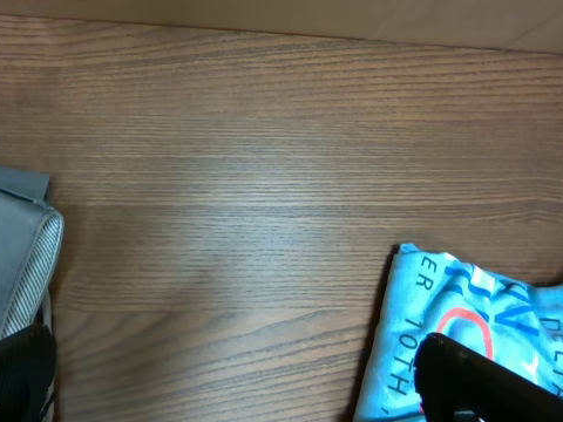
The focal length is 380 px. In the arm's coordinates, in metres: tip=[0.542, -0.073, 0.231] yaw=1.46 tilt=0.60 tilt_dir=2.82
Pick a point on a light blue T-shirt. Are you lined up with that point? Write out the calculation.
Light blue T-shirt: pixel (537, 328)
Spot straight below the gripper: (197, 285)
Gap right in the image ≈ 0.282 m
Gap up in the image ≈ -0.033 m
Image right, in the arm's axes = (cos(yaw), sin(yaw)) = (cos(1.46), sin(1.46)) = (0.111, 0.994)
Image up, in the arm's axes = (-sin(yaw), cos(yaw)) = (-0.994, 0.111)
Move = gap right * image right + gap up * image up = 0.282 * (0.111, 0.994) + (-0.033) * (-0.994, 0.111) = (0.064, 0.277) m
New position = tip + move = (0.542, -0.073) + (0.064, 0.277) = (0.606, 0.204) m
Length of the move = sqrt(0.064^2 + 0.277^2) = 0.284 m
Lined up (within 0.02 m)? 0.284 >= 0.02, so no
